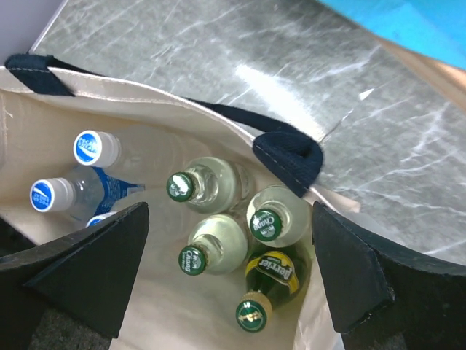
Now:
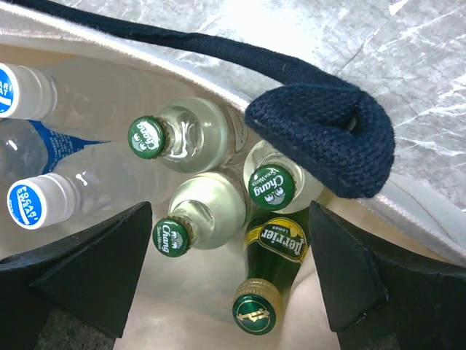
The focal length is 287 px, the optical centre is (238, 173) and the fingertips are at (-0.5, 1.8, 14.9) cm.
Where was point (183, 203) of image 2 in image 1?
[200, 236]
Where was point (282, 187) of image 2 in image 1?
[273, 224]
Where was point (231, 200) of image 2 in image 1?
[237, 235]
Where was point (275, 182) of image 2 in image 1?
[268, 221]
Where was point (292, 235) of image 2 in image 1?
[283, 264]
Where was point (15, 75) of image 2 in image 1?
[100, 137]
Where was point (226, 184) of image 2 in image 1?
[233, 224]
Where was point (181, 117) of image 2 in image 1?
[203, 172]
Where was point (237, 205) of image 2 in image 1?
[241, 240]
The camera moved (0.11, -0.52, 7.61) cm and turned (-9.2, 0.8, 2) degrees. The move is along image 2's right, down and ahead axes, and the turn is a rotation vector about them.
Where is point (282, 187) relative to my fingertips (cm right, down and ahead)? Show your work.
Same point in image 1: (273, 224)
Lens distortion: small
Corrected for the turn = (273, 224) rotated by (9.2, -0.8, -2) degrees = (269, 176)
Parallax in x = 269 - 282 = -13 px
Pixels from centre = 269 - 238 = 31 px
Depth = (focal length * move right - pixels from centre * move ahead) / parallax = (287 * 0.11 - 31 * 7.61) / (-13) = (31.57 - 235.91) / (-13) = -204.34 / (-13) = 15.7 cm
Right of the camera = (x - centre x) * depth / focal length = (282 - 238) * 15.7 / 287 = 2.4 cm
Down from the camera = (y - centre y) * depth / focal length = (187 - 173) * 15.7 / 287 = 0.8 cm
Offset = (right, down, depth) - fingertips = (2.4, 0.8, 15.7) - (-0.5, 1.8, 14.9) = (2.9, -1.0, 0.8) cm
Would the fingertips close on that exact spot? maybe
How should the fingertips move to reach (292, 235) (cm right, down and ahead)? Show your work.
Same point in image 1: (283, 264)
Lens distortion: small
Corrected for the turn = (283, 264) rotated by (9.2, -0.8, -2) degrees = (280, 214)
Parallax in y = 214 - 235 = -21 px
Pixels from centre = 214 - 173 = 41 px
Depth = (focal length * move down - pixels from centre * move ahead) / parallax = (287 * (-0.52) - 41 * 7.61) / (-21) = (-149.24 - 312.01) / (-21) = -461.25 / (-21) = 22.0 cm
Right of the camera = (x - centre x) * depth / focal length = (292 - 238) * 22.0 / 287 = 4.1 cm
Down from the camera = (y - centre y) * depth / focal length = (235 - 173) * 22.0 / 287 = 4.8 cm
Offset = (right, down, depth) - fingertips = (4.1, 4.8, 22.0) - (-0.5, 1.8, 14.9) = (4.6, 3.0, 7.1) cm
Would the fingertips close on that exact spot? no
